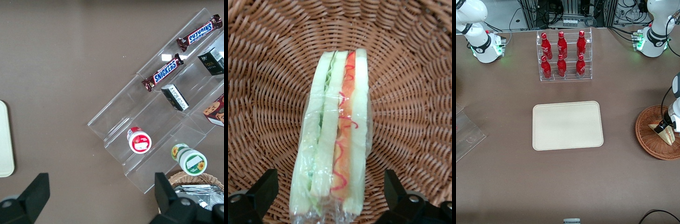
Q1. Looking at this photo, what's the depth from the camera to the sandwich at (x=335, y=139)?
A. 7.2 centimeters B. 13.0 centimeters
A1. B.

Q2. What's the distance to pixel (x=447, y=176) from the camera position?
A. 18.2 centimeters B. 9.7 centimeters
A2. A.

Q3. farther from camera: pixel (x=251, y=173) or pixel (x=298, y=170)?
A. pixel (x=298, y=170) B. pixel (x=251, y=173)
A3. B.

